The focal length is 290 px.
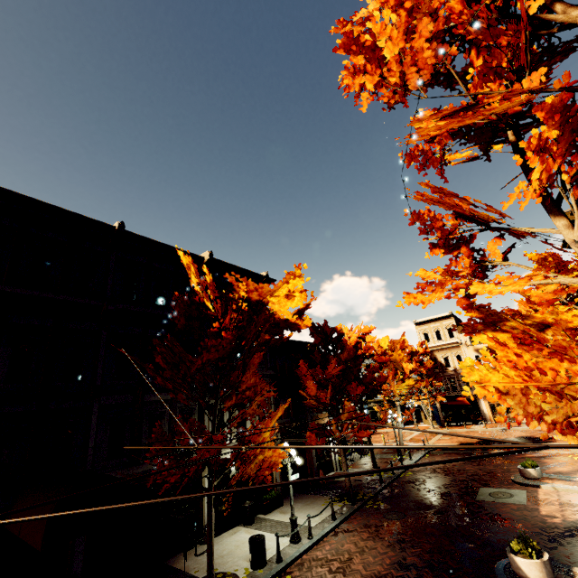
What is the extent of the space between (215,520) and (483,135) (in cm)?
1790

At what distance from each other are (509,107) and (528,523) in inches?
596

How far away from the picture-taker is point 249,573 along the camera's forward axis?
10.2 meters

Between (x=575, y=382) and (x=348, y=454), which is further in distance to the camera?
(x=348, y=454)

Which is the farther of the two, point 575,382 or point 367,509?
point 367,509

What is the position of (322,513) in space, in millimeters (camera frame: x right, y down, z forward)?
(1712, 11345, 14609)

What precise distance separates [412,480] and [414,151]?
19392mm

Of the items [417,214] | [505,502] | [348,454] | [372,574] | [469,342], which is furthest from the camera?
[469,342]

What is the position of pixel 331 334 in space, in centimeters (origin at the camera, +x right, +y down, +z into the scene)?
(291, 310, 1962)

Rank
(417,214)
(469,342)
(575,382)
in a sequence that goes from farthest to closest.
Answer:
(469,342) > (417,214) > (575,382)

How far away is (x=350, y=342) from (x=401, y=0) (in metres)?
15.5

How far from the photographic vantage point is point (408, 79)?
568 cm

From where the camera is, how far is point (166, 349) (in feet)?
38.9

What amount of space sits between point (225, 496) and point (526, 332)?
583 inches

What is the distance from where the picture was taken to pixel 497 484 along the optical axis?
16.0m

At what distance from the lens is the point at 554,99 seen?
4.08 meters

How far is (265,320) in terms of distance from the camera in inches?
430

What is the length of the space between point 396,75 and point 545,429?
6.55 metres

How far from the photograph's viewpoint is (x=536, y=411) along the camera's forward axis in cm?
410

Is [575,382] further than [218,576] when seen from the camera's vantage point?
No

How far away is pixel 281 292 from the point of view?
10.4 meters

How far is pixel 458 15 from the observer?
197 inches

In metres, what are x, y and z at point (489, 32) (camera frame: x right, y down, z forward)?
(3.49, -4.47, 5.04)
